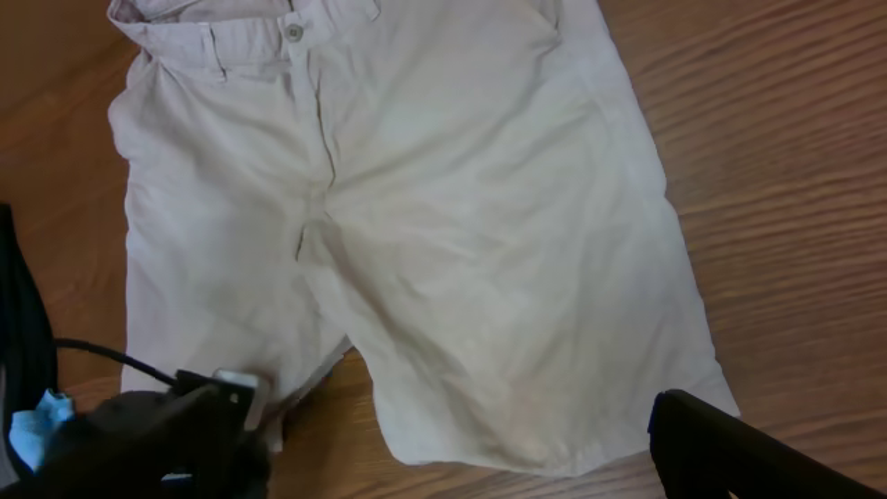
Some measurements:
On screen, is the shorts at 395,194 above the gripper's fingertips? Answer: Yes.
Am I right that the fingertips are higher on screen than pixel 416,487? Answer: Yes.
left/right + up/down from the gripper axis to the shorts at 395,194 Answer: 4.1 centimeters to the left, then 5.1 centimeters down.
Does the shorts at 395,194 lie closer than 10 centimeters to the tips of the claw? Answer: No.
